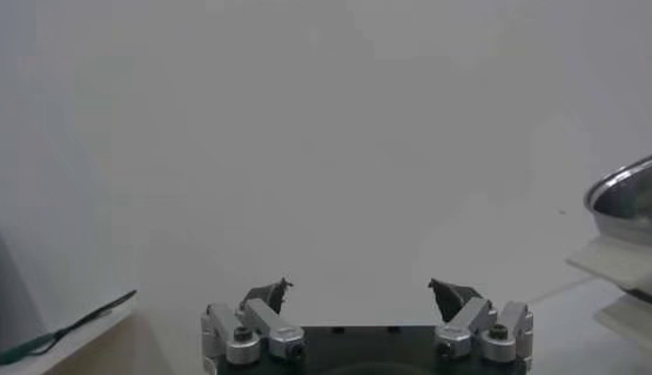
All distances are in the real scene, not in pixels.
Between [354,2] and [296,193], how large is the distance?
0.319 meters

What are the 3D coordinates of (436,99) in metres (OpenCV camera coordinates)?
(0.181, -0.143, 0.629)

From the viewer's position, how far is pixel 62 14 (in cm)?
64.4

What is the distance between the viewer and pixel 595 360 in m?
0.461

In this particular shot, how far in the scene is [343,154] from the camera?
0.645m

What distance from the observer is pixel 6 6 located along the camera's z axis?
2.126 feet

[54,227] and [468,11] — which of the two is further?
[54,227]

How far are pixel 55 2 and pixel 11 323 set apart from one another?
0.566 meters

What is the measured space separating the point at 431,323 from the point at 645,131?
485 mm

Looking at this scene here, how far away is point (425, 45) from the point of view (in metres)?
0.621

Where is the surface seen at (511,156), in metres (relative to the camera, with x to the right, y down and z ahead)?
(0.311, -0.051, 0.635)

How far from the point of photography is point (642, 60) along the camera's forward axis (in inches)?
24.09

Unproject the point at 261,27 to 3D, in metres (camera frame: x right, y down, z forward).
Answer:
(-0.103, -0.255, 0.629)

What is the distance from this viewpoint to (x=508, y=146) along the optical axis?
2.079 ft

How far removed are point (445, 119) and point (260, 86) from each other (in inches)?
12.16

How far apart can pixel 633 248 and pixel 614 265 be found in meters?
0.021

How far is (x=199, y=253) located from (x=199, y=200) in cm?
9.3

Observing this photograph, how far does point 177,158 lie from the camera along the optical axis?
657 millimetres

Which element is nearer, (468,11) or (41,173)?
(468,11)

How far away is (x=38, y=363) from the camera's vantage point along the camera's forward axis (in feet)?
1.712

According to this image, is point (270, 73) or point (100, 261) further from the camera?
point (100, 261)
